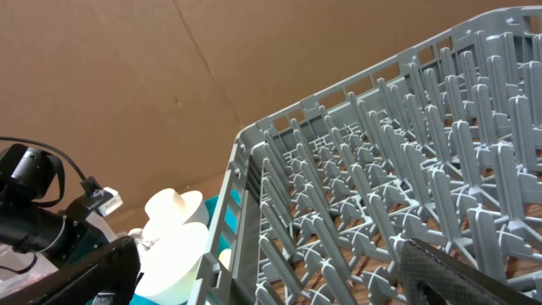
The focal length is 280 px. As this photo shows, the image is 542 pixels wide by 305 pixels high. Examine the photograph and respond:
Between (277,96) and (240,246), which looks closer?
(240,246)

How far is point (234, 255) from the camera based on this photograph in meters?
0.31

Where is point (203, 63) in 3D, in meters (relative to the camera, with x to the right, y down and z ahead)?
(-0.134, -0.181, 0.569)

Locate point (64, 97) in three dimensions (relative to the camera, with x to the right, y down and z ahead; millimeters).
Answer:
(-471, -126, 629)

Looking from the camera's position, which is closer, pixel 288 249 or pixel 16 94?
pixel 288 249

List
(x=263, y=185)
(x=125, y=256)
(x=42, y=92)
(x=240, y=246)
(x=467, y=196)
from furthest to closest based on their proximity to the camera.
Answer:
(x=42, y=92)
(x=263, y=185)
(x=240, y=246)
(x=467, y=196)
(x=125, y=256)

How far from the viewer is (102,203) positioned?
451 millimetres

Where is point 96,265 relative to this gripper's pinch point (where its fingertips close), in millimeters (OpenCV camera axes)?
(-46, -4, -22)

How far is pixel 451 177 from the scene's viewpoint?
324 millimetres

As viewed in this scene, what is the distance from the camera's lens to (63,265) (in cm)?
40.5

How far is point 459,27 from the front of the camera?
1.530 ft

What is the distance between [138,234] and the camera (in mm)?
506

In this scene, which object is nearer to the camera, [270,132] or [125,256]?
[125,256]

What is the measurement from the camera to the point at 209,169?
700mm

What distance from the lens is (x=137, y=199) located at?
0.77 meters

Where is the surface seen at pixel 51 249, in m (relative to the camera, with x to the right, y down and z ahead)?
(-0.312, 0.141, 0.390)

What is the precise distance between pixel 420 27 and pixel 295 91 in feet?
0.85

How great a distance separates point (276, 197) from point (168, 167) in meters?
0.43

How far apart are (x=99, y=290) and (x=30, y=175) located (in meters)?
0.41

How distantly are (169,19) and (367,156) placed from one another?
1.463 ft

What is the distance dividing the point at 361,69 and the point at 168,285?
502mm

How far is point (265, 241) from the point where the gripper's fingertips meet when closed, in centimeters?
16.6

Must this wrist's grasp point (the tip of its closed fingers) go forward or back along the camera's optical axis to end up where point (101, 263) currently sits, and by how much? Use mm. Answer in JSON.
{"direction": "back", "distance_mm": 20}

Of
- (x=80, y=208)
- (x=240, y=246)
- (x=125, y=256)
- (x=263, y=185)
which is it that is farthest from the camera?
(x=80, y=208)

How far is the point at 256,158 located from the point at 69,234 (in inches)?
12.78

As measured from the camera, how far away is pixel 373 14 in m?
0.51

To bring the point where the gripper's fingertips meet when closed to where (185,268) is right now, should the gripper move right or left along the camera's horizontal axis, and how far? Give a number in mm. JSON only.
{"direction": "left", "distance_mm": 104}
